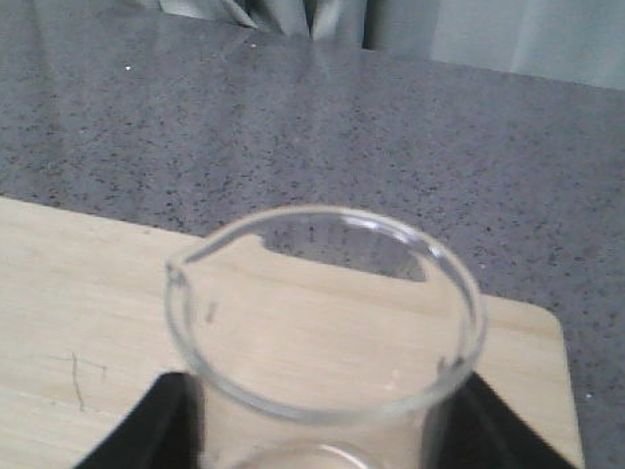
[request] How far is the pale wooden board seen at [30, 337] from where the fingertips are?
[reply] 9.4 cm
